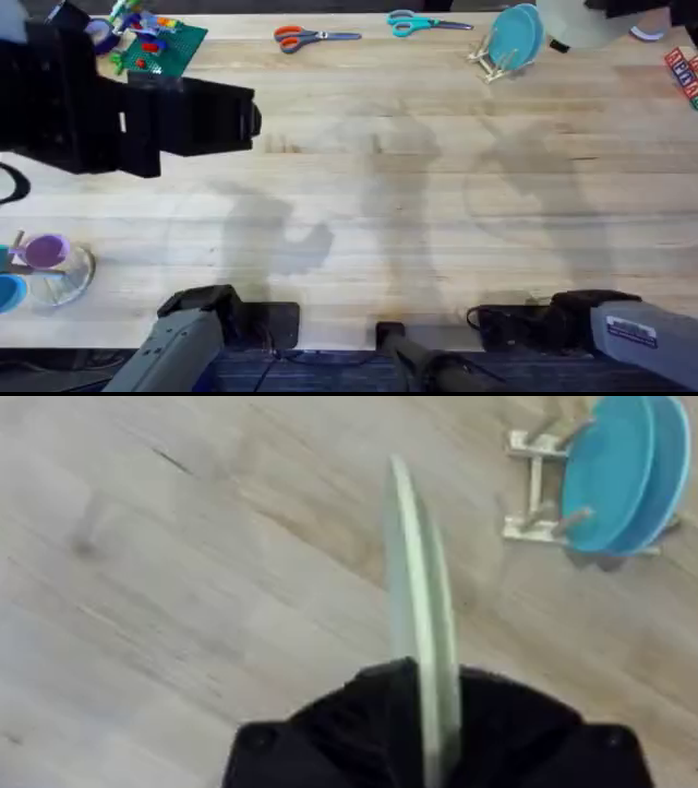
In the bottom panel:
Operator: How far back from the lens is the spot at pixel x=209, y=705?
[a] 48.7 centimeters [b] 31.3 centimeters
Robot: [a] 48.7 centimeters
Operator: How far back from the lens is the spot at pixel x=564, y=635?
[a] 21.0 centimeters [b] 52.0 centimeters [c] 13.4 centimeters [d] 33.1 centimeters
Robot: [b] 52.0 centimeters
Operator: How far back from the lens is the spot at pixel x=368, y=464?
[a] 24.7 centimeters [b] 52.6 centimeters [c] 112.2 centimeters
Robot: [b] 52.6 centimeters
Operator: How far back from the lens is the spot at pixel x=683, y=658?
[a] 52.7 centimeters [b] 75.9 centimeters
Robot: [a] 52.7 centimeters
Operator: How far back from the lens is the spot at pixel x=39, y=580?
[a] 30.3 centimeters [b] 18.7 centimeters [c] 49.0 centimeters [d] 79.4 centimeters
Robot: [c] 49.0 centimeters
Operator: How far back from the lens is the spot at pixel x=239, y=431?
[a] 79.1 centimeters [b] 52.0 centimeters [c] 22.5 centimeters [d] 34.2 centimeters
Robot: [b] 52.0 centimeters
